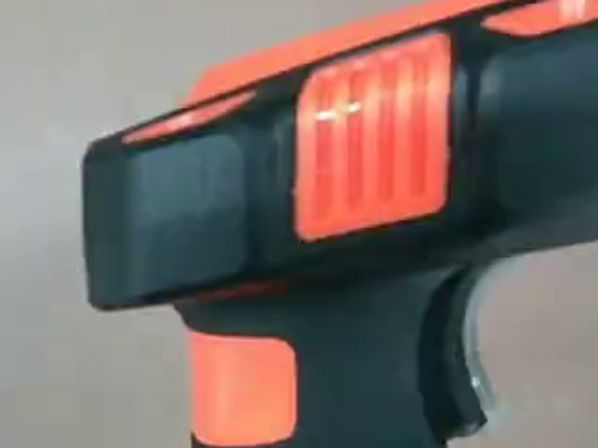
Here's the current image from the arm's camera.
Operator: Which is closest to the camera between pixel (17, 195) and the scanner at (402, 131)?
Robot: Comparing how far pixel (17, 195) and the scanner at (402, 131) are from the camera, the nearer is the scanner at (402, 131).
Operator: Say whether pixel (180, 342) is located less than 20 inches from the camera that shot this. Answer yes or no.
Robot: Yes
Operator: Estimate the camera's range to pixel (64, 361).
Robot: Pixel (64, 361) is at a depth of 448 millimeters.
